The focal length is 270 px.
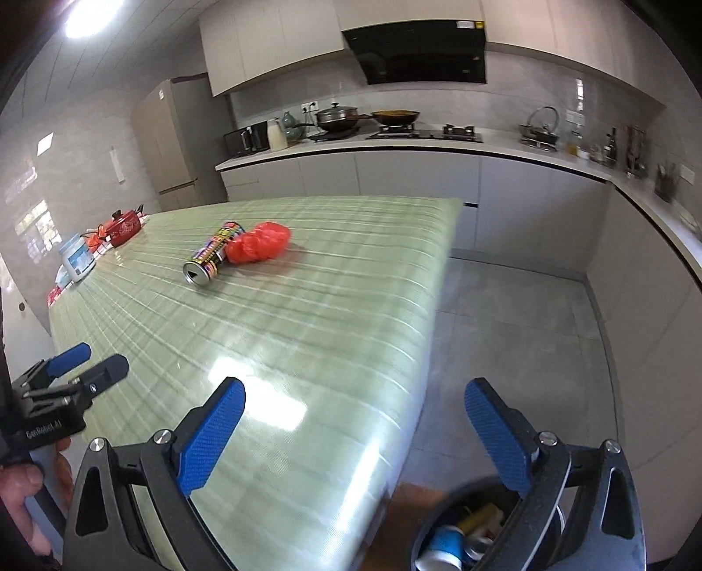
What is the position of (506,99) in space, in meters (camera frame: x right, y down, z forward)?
(1.053, -1.395, 1.234)

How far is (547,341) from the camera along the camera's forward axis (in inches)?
45.22

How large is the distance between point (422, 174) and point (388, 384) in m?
1.506

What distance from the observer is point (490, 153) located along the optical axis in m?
1.185

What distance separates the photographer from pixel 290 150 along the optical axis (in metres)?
1.647

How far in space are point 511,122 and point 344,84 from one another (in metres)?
1.274

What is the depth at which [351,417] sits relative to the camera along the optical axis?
8.07 inches

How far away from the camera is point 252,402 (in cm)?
22.6

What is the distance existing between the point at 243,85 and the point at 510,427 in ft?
8.632

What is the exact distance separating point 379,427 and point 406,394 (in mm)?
45

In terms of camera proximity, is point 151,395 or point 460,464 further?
point 460,464

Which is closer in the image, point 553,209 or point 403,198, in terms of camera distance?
point 403,198

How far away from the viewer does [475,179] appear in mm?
1311

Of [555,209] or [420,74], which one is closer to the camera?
[555,209]

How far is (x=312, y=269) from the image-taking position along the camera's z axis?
36.8 cm

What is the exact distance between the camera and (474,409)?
0.096 m

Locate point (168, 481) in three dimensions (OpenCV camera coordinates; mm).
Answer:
(-48, 46, 46)

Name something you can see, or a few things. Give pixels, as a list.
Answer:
- black trash bin [464, 536]
